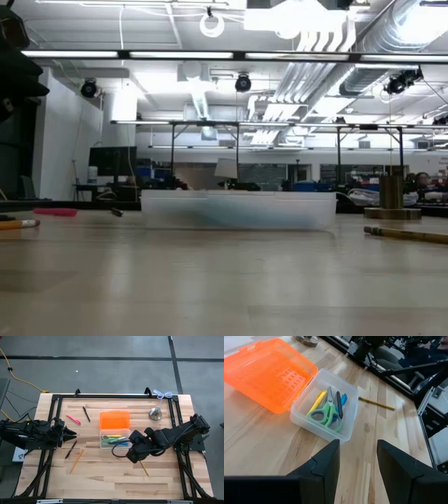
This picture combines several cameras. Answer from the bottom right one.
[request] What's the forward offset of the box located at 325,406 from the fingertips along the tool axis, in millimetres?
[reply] 250
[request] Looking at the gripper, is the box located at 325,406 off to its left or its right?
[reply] left
